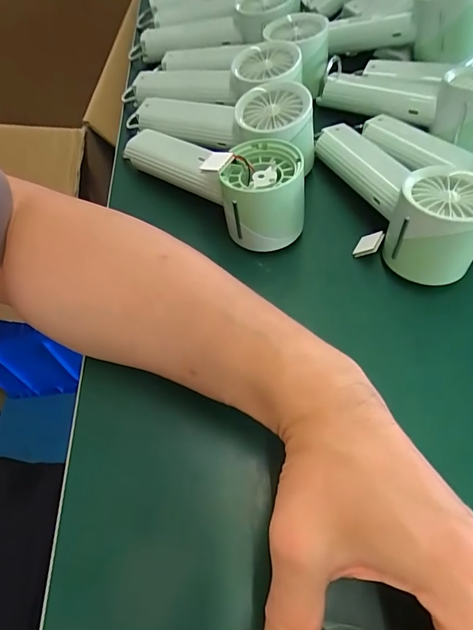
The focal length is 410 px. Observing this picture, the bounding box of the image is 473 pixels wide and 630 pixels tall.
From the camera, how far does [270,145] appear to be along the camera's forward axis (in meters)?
0.31

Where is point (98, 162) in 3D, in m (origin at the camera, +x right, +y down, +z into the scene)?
(-0.165, -0.182, 0.488)

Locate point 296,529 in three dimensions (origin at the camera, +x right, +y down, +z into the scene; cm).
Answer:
(2.4, 8.5, 16.6)

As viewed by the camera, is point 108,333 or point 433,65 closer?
point 108,333

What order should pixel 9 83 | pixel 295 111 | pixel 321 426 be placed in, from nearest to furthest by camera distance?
pixel 321 426, pixel 295 111, pixel 9 83

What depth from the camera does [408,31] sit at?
40.3 centimetres

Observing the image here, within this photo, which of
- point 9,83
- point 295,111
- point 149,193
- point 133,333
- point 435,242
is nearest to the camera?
point 133,333

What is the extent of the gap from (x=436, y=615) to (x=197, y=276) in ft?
0.60

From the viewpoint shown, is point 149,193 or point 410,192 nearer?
point 410,192

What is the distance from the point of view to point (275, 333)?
0.21 m

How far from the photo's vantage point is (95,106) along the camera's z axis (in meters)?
0.61

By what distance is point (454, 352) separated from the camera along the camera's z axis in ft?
1.00

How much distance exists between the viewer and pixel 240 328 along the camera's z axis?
215 mm

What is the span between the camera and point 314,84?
410 millimetres

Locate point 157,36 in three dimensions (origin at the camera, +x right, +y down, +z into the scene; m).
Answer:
(-0.099, -0.345, 0.506)

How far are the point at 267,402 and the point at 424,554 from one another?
8.7cm

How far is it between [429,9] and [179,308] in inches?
15.11

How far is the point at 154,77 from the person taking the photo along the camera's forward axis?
0.42 meters

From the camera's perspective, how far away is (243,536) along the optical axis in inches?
9.33

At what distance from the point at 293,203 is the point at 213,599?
248 mm

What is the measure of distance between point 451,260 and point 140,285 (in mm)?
207

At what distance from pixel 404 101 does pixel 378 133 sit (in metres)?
0.04

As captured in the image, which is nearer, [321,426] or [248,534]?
[321,426]
